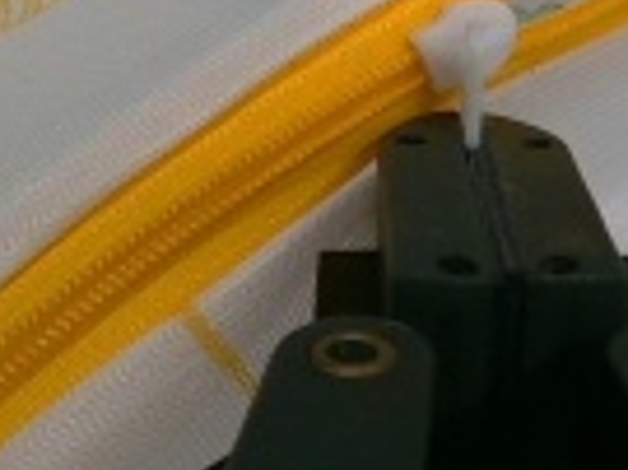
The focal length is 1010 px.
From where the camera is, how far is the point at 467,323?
3.19 inches

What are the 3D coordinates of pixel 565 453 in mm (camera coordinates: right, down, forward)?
(21, 18, 82)

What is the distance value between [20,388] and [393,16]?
0.184 feet

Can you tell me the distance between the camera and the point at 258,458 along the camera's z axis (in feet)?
0.211

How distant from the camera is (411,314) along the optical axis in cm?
8.2

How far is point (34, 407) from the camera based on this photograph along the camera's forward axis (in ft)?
0.342

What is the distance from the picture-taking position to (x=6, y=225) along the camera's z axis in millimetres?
105

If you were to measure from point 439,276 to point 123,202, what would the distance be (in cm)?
3.7

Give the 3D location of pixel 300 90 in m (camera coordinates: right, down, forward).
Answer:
(-0.001, -0.016, 0.110)

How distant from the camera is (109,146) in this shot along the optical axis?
4.23 inches

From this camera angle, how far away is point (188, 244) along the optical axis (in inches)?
4.26

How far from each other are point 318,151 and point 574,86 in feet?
0.180

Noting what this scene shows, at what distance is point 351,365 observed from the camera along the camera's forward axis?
7.3 centimetres

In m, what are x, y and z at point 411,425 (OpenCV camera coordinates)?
(0.007, 0.012, 0.066)

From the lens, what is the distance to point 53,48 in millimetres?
162
